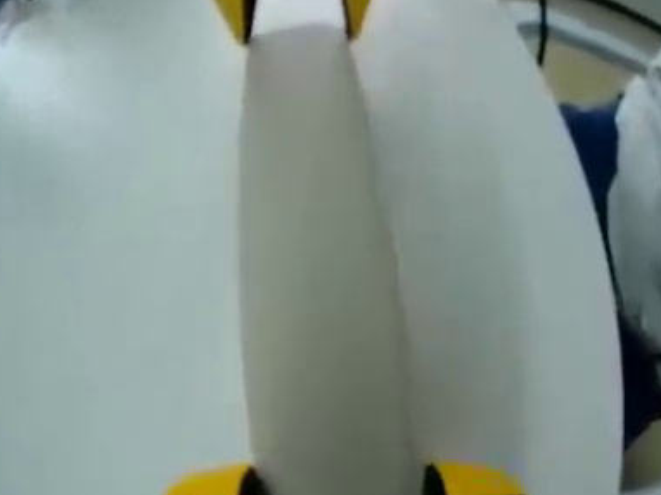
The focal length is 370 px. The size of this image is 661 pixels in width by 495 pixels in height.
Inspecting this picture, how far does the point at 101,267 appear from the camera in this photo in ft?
0.553

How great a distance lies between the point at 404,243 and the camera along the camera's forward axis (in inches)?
6.15

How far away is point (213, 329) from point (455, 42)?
23.2 centimetres

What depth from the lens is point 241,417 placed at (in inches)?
5.26

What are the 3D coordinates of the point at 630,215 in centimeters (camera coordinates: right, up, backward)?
(22.8, 3.7, -20.8)

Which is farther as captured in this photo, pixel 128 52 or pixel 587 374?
pixel 128 52

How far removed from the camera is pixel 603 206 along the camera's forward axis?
232mm

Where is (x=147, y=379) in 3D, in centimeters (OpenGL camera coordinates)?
(-8.5, -5.7, -14.3)

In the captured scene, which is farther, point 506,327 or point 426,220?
point 426,220

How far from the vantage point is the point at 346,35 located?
17.6 cm

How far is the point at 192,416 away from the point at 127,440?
4.0cm

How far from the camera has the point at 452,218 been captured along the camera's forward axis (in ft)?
0.521

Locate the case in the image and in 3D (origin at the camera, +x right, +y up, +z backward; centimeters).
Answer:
(319, 270), at (-0.4, -0.7, -11.7)

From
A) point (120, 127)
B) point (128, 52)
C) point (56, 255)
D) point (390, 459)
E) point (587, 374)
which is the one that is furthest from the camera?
point (128, 52)

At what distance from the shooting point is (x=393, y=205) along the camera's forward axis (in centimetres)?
16.4

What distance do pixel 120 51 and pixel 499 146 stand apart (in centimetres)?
32.0

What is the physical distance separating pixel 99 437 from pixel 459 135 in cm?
23.9

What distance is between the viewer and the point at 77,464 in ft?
0.421

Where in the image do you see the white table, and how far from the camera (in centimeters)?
(75, 314), 16.0 centimeters
